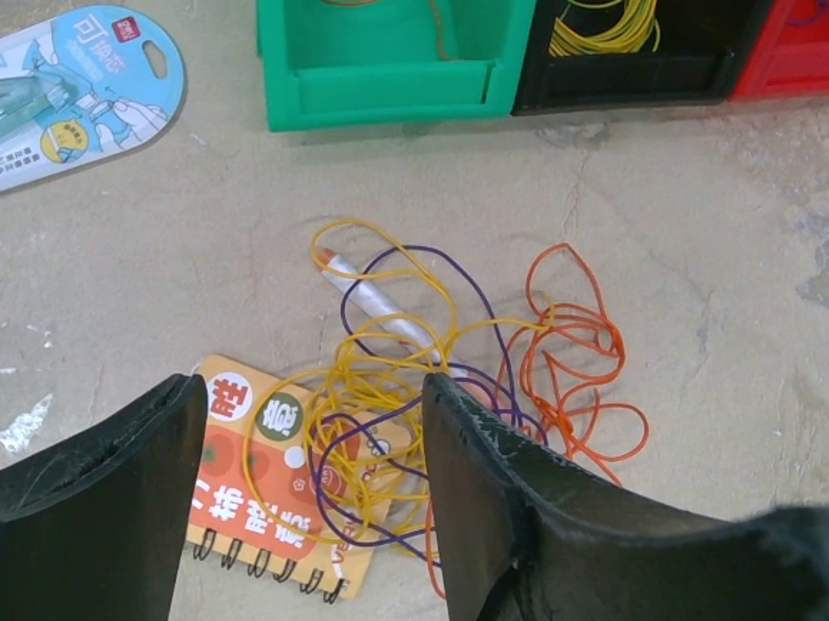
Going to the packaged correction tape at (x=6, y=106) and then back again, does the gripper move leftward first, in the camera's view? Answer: yes
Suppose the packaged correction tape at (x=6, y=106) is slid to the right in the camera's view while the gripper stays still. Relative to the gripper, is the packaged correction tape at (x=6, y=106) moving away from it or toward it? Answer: toward it
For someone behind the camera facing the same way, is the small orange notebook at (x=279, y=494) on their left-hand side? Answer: yes
